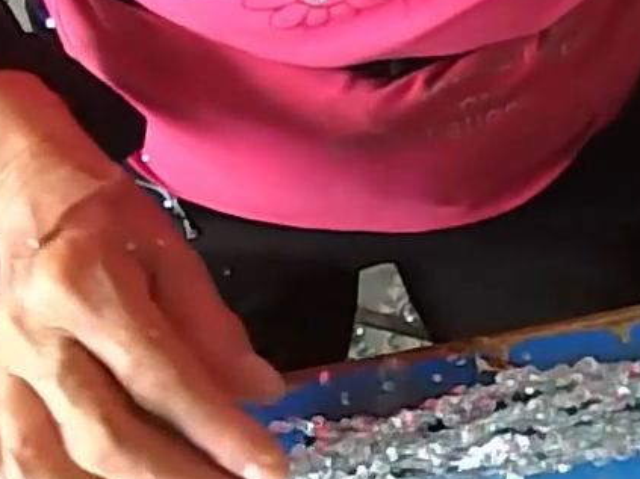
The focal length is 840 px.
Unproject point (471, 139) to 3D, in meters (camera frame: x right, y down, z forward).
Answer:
(0.071, -0.046, 0.385)

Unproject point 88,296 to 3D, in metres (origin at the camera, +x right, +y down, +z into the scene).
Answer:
(-0.065, 0.016, 0.244)

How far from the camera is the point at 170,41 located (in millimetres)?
381

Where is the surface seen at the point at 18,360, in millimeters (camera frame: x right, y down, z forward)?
(-87, 35, 254)

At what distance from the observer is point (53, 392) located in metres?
0.242

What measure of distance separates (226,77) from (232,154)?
0.048m

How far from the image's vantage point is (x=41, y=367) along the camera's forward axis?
24.7 centimetres

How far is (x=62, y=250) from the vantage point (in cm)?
25.3

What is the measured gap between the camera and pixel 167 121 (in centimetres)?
39.3

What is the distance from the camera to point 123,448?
0.234 metres

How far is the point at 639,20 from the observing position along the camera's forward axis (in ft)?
1.342

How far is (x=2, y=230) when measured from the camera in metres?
0.294

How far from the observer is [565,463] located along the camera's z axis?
0.841 ft
